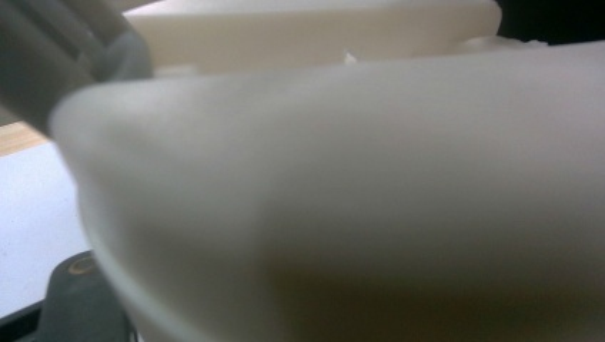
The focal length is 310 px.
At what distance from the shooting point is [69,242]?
155mm

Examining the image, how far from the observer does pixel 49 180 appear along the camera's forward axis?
0.629 ft

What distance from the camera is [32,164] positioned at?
20.4 centimetres

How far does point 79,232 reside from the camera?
0.524ft

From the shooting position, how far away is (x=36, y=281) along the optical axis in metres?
0.138

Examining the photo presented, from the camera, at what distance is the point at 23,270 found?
0.142 meters
